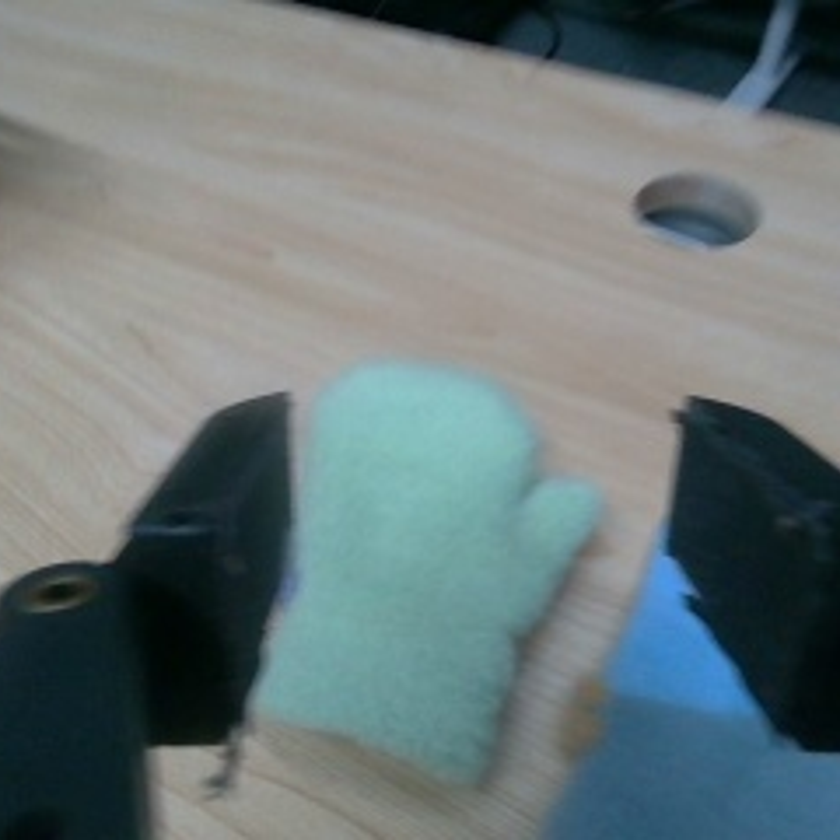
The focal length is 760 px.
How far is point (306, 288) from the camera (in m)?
0.295
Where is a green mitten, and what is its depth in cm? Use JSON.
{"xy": [442, 533], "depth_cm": 20.2}
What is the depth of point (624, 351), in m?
0.267
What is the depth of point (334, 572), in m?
0.199
